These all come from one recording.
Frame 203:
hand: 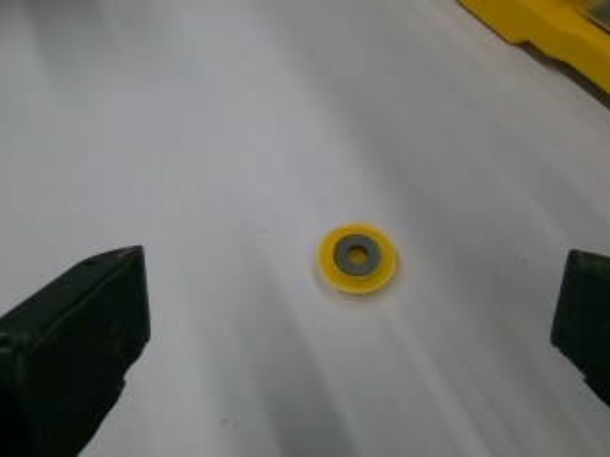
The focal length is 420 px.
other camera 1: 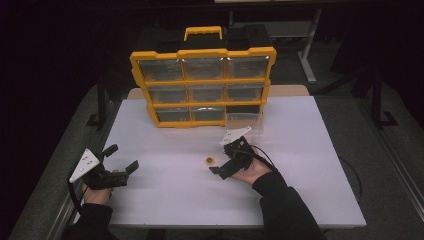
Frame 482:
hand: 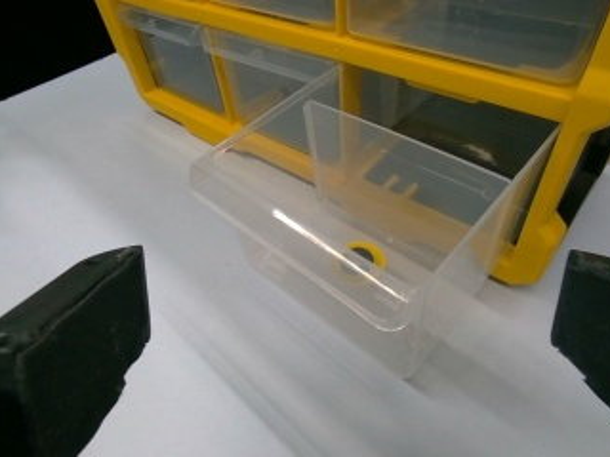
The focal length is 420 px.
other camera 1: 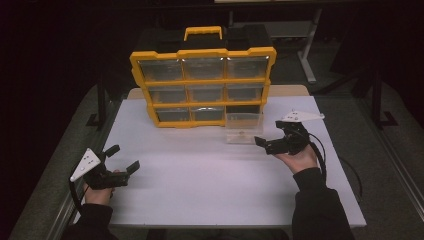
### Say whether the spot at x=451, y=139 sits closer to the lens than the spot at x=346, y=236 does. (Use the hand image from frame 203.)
No

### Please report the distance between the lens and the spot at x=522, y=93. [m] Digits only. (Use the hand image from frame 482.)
0.173

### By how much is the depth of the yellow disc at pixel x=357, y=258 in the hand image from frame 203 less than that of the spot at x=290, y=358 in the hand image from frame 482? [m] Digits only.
0.063

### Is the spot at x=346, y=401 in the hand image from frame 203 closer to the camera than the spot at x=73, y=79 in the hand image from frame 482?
Yes

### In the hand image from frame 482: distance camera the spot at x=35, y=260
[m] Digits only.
0.300

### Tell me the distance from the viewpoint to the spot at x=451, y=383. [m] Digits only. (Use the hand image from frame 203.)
0.138

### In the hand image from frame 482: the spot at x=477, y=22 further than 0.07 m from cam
Yes

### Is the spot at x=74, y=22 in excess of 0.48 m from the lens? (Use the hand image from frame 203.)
No

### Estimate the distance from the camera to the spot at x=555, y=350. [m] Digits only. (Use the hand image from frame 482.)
0.210

